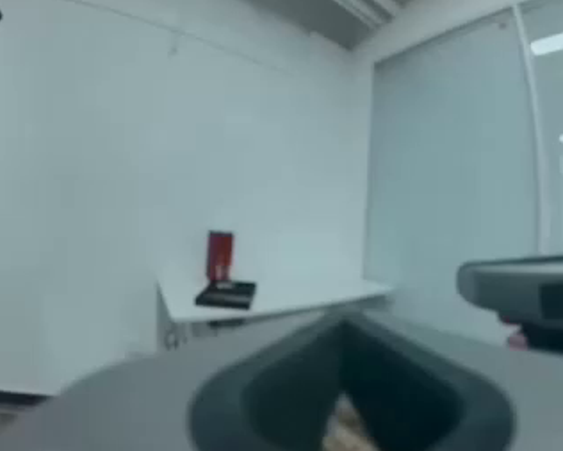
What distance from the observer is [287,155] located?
1.776m

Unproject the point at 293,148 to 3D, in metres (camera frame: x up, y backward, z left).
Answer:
(0.522, -1.793, -0.069)

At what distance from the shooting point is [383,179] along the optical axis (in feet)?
5.424

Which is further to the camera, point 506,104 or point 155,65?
point 155,65

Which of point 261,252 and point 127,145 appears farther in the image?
point 261,252

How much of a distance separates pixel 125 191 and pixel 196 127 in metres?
0.517

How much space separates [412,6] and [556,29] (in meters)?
1.104

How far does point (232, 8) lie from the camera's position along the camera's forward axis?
1.495 meters

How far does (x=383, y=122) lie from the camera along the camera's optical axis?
1656mm

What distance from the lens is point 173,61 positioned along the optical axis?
1361 millimetres

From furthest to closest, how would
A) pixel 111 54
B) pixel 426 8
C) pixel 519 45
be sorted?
pixel 426 8 → pixel 111 54 → pixel 519 45

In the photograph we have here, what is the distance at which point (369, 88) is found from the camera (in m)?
1.781

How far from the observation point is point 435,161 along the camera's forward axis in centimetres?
132.7

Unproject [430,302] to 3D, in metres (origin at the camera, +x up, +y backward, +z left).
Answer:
(-0.451, -1.332, -0.796)

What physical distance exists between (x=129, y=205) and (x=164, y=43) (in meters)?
0.924

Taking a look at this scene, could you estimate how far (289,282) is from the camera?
1.599m

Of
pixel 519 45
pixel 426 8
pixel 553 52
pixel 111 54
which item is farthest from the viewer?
pixel 426 8

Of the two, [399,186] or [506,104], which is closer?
[506,104]

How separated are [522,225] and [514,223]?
4.3 centimetres

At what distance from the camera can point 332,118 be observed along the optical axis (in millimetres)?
1942

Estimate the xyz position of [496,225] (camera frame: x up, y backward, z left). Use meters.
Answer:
(-0.034, -1.031, -1.009)

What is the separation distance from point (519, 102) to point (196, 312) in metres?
1.713

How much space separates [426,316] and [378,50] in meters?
1.917
